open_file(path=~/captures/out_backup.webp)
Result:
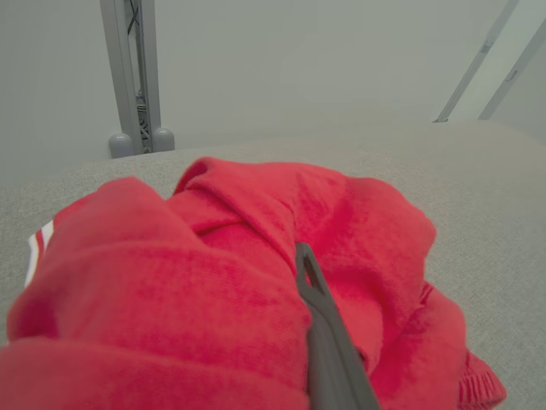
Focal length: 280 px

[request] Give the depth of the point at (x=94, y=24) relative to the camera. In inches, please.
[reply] around 14.7 inches
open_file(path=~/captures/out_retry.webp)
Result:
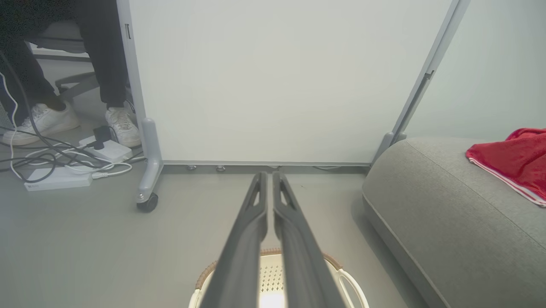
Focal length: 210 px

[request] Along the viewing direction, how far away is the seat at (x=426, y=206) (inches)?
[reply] around 18.1 inches
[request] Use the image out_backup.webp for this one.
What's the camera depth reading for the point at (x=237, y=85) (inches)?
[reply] around 22.2 inches
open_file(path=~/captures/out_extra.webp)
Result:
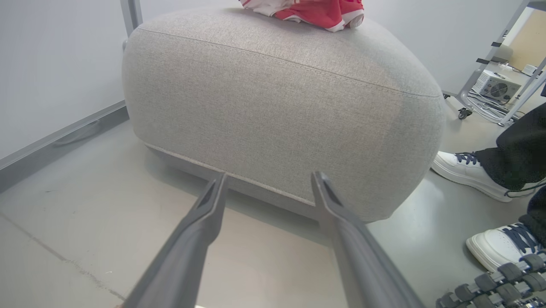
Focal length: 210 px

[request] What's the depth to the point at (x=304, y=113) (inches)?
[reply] around 10.7 inches
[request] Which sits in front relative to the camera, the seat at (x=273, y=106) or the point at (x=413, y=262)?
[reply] the seat at (x=273, y=106)
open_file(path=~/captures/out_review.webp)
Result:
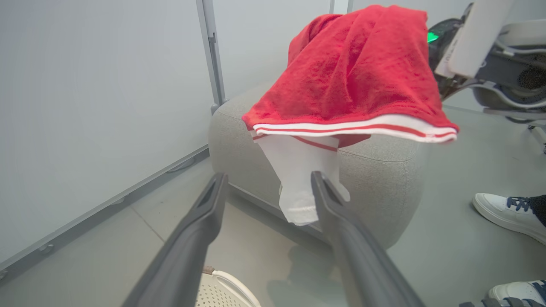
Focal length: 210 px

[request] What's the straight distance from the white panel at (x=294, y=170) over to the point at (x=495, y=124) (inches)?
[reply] around 59.8 inches
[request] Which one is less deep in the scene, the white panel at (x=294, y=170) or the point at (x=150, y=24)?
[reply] the white panel at (x=294, y=170)
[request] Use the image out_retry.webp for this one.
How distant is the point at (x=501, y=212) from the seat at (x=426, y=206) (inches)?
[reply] around 5.0 inches
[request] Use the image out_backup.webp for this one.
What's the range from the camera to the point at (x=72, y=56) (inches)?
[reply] around 15.2 inches
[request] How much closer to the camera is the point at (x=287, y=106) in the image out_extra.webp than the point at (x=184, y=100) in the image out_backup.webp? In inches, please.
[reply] 10.1 inches
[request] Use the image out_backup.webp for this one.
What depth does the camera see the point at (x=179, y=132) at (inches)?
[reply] around 22.6 inches
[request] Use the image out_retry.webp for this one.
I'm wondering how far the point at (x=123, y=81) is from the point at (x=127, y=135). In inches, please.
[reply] around 8.7 inches
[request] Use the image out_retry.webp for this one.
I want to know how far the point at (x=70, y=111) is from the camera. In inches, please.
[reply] around 36.2 inches
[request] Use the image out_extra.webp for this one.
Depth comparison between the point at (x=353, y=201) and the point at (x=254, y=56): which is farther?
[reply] the point at (x=353, y=201)
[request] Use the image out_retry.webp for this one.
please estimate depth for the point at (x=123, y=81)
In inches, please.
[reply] around 32.6 inches
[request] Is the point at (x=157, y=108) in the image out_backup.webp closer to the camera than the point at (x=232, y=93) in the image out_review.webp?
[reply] yes
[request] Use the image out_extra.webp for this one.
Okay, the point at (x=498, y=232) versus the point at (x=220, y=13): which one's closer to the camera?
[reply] the point at (x=220, y=13)
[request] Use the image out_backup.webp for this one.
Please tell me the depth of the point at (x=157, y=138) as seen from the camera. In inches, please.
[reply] around 21.2 inches
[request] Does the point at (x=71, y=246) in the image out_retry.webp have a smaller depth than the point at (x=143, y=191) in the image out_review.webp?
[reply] yes
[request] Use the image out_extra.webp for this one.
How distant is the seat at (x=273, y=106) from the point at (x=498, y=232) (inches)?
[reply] around 22.6 inches
